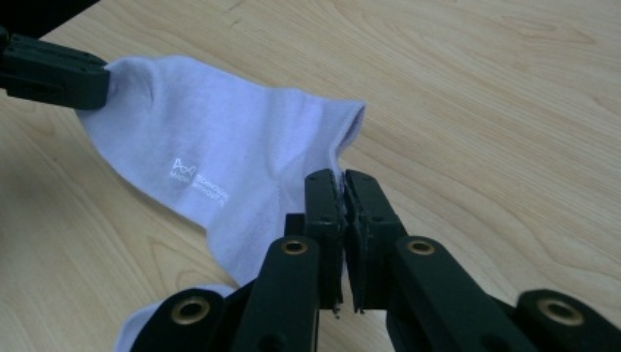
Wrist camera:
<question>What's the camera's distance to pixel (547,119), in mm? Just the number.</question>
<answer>184</answer>
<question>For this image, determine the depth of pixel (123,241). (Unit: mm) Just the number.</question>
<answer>185</answer>
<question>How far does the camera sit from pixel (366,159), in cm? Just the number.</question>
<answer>18.9</answer>
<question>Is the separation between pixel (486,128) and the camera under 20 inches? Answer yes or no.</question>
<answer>Yes.</answer>
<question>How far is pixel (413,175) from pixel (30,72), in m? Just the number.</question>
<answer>0.195</answer>
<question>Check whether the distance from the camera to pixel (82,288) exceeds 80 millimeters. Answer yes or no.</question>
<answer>Yes.</answer>
